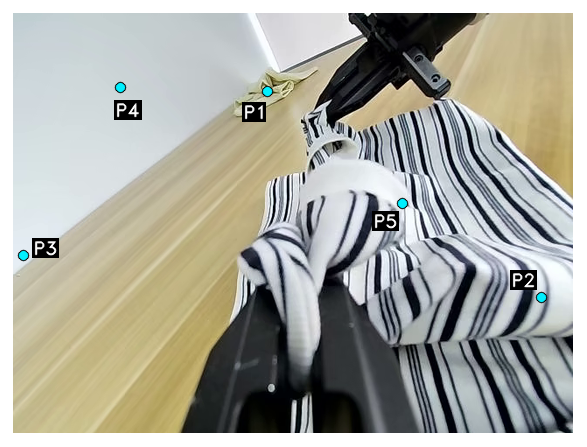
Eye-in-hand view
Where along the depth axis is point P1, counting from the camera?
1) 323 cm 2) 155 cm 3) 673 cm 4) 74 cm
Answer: 4) 74 cm
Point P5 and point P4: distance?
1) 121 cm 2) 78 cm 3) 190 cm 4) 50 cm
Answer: 2) 78 cm
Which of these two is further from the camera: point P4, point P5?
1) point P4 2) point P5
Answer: 1) point P4
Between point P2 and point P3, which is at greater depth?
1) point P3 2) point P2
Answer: 1) point P3
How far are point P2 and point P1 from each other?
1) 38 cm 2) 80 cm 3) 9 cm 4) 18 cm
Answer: 2) 80 cm
